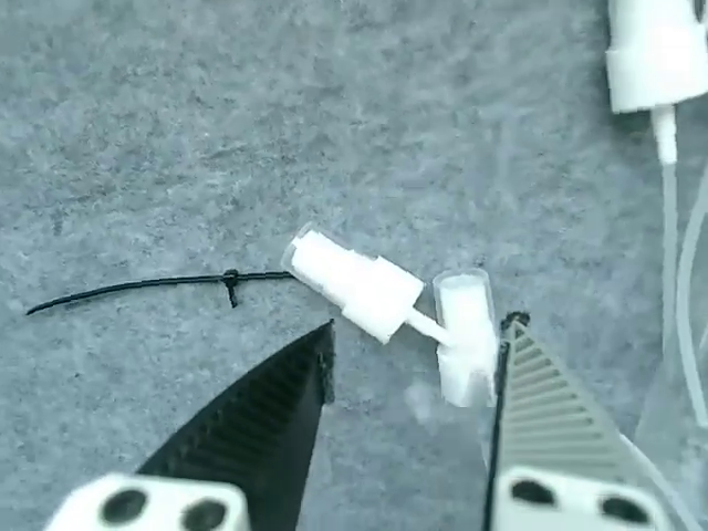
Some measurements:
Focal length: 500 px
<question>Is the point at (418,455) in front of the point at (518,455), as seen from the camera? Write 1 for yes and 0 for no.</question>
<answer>0</answer>
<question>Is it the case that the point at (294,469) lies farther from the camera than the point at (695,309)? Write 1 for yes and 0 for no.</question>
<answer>0</answer>
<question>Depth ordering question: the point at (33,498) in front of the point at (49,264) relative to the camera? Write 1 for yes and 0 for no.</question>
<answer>0</answer>
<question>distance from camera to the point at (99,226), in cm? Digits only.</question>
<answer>17</answer>
